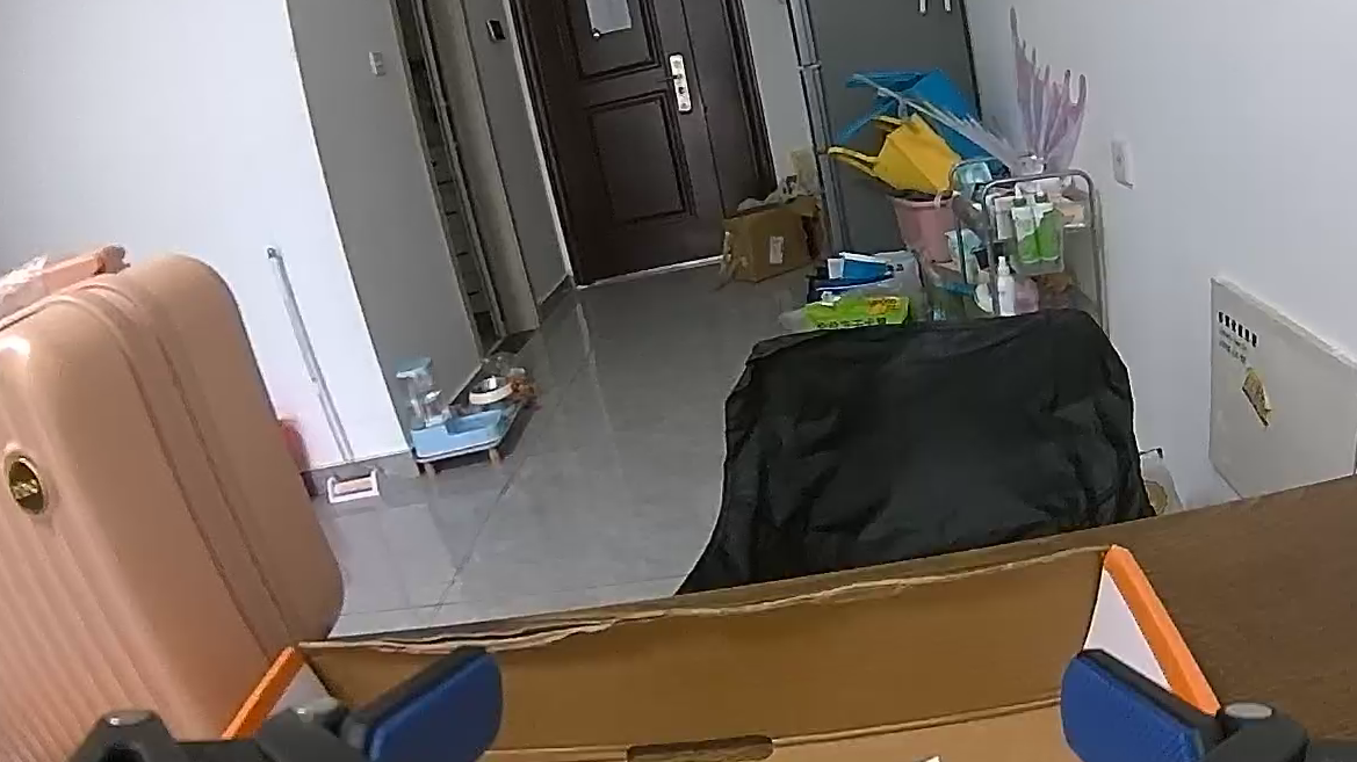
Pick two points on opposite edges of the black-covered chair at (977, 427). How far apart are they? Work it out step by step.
Physical size ~ 49.8 cm
Endpoints: (723, 467), (1133, 404)
Size in pixels = sqrt((1133 - 723)**2 + (467 - 404)**2) = 415 px
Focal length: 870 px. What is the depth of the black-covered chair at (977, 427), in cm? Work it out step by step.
Depth = focal length * physical size / size in pixels = 870 * 49.8 / 415 = 104.4 cm
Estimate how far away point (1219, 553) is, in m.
0.373
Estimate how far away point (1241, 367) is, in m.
1.153
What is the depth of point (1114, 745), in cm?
11.2
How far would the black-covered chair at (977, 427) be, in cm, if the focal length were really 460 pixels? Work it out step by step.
Depth = focal length * physical size / size in pixels = 460 * 49.8 / 415 = 55.2 cm
